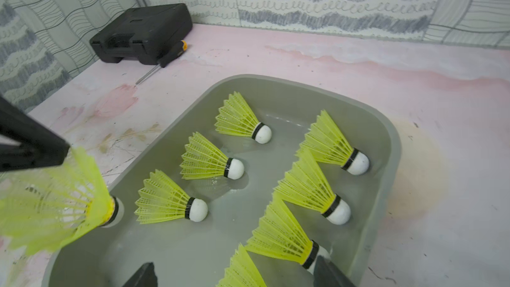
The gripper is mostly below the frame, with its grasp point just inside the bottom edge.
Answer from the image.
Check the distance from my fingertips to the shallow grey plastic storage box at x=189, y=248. 17.8 centimetres.
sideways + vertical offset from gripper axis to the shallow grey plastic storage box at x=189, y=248 Left by 5.5 centimetres, then down by 12.3 centimetres.
